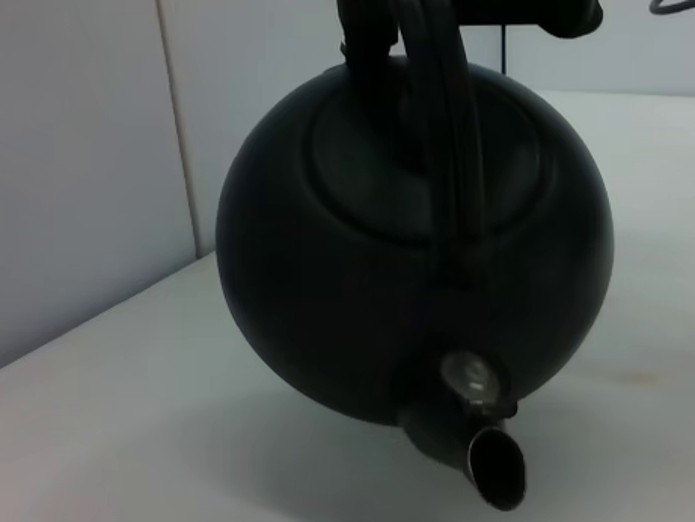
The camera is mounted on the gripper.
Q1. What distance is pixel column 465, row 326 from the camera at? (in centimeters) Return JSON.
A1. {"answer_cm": 24.3}

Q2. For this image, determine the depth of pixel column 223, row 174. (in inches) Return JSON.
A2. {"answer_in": 21.5}

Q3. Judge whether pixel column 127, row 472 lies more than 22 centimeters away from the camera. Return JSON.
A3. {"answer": true}

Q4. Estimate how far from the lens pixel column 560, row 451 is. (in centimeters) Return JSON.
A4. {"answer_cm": 33.5}

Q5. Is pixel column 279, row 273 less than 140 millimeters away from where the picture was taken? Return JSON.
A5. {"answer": false}

